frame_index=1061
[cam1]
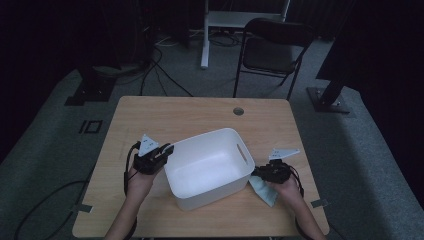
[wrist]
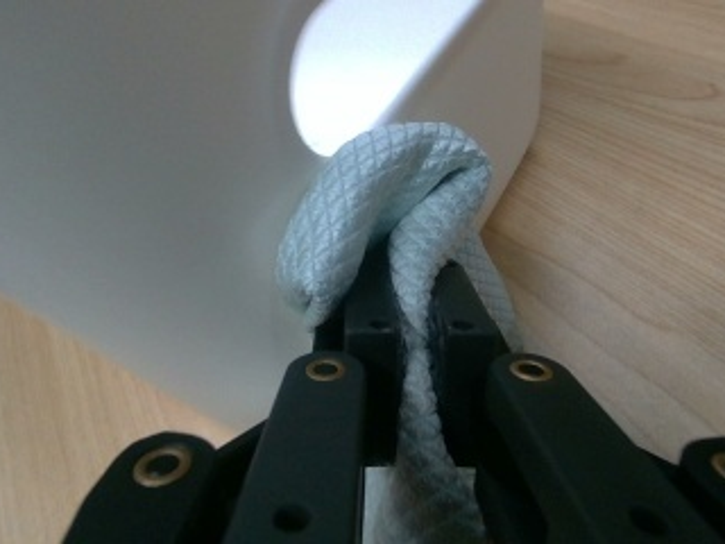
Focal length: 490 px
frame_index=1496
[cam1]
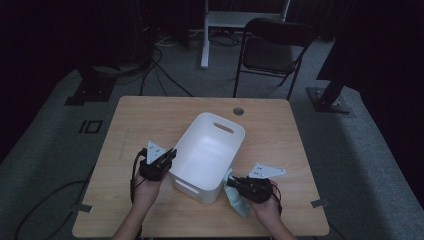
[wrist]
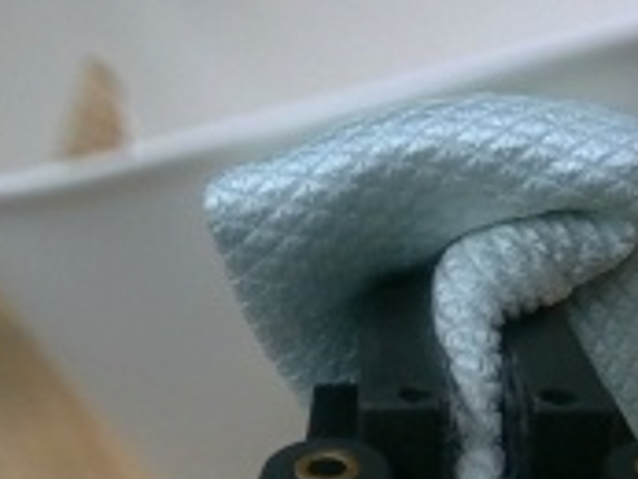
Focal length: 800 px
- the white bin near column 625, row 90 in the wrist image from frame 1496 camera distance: 9 cm.
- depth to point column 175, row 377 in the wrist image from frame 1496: 12 cm.
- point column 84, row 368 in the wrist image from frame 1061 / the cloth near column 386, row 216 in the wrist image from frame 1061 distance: 16 cm.
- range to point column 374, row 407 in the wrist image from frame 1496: 8 cm.
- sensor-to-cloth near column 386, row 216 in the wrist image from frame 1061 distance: 10 cm.
